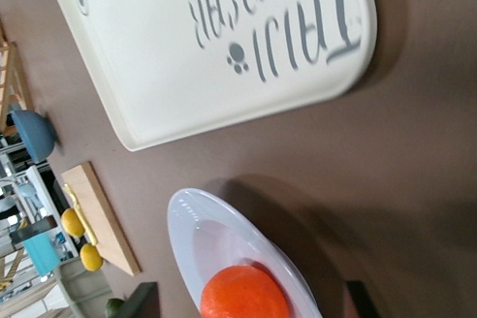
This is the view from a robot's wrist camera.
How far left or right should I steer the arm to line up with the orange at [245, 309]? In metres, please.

0.011 m to the left or so.

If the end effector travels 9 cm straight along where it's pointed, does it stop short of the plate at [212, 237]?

yes

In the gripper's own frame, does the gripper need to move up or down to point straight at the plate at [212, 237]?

Move down.

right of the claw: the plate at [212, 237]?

no

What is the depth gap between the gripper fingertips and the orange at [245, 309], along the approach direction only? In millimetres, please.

I'd say 109 mm.

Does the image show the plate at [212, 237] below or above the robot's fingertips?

The plate at [212, 237] appears above the robot's fingertips in the image.

